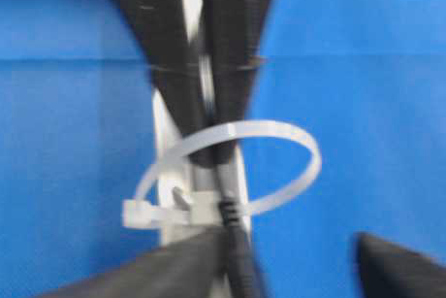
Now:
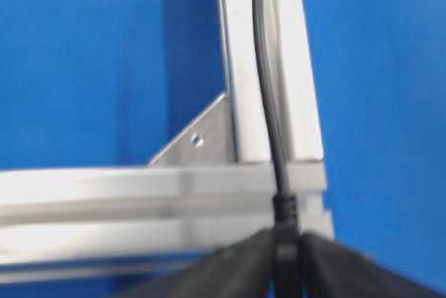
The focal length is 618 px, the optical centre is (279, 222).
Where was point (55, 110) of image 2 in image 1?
out of view
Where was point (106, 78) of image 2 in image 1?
out of view
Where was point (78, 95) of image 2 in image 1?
out of view
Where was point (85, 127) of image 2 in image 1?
out of view
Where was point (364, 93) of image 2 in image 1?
out of view
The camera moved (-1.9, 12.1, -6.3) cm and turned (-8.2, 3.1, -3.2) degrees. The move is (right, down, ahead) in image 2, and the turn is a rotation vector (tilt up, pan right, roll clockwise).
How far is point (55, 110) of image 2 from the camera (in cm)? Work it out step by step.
Match in image 1: out of view, so can't triangulate
Depth ≈ 23.0 cm
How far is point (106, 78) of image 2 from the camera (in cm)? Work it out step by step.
Match in image 1: out of view, so can't triangulate
Depth ≈ 23.8 cm
